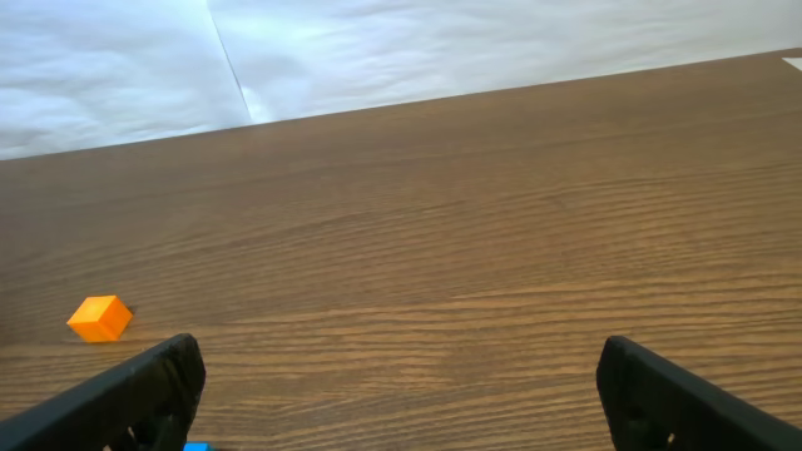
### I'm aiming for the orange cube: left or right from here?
Left

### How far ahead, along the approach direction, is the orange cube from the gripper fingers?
16.9 cm

